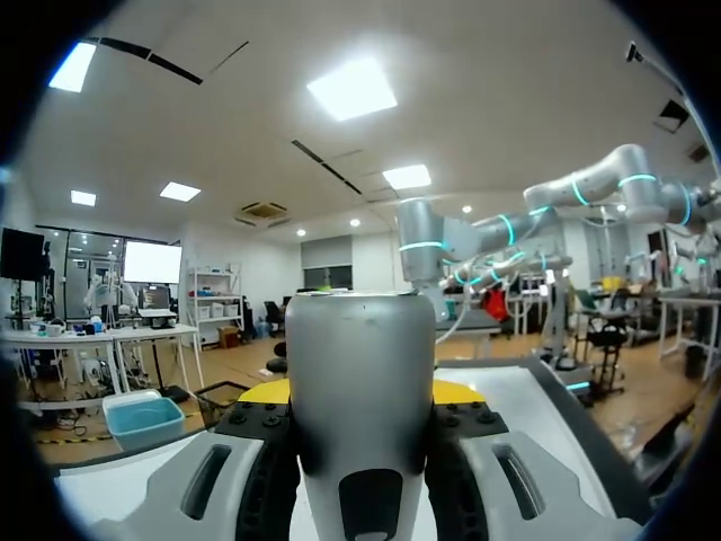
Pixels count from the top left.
Find the depth of the point at [322, 132]. Reply in plain English.
It's roughly 2.10 metres from the lens.

What is the true 3D distance from the point at [247, 318] to the point at [223, 325]? Reply in plain English.
It's about 0.61 metres.

How far from the point at [322, 132] is the point at [346, 210]? Reply in plain English.
About 2.26 metres, straight-line.

Is the point at [365, 285] more than 2.6 metres from where the picture was taken?
yes

